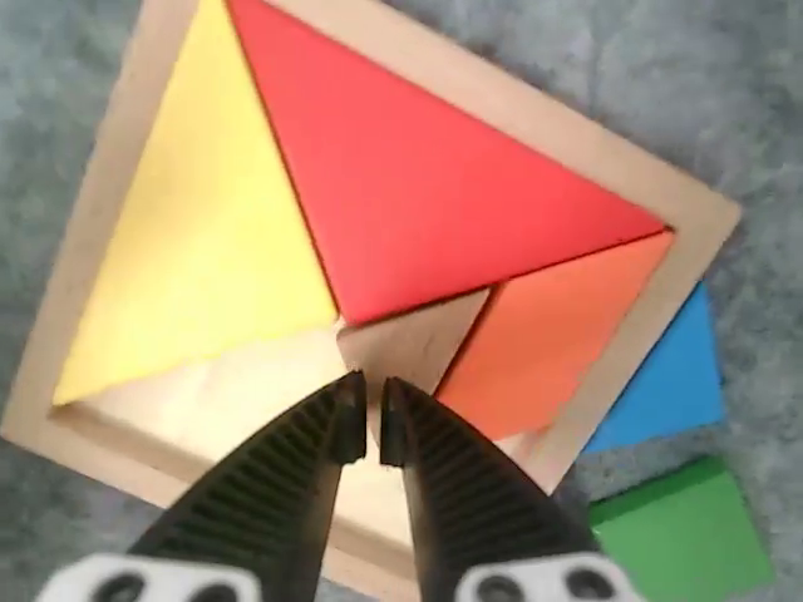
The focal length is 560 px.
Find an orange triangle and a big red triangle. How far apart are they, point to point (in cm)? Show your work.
Orange triangle: pixel (552, 339), depth ≈ 12.1 cm
Big red triangle: pixel (415, 188), depth ≈ 11.2 cm
Difference across the image ≈ 4.2 cm
Depth difference = 12.1 - 11.2 = 0.9 cm
Straight-line distance = sqrt(difference across the image^2 + depth difference^2) = sqrt(4.2^2 + 0.9^2) = 4.3 cm
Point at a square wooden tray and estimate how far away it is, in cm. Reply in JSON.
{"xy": [703, 215], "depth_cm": 11.4}
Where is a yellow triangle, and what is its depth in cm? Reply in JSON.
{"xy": [201, 262], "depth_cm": 11.8}
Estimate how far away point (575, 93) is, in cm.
11.7
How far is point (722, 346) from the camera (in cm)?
13.2
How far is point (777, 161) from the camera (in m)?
0.120
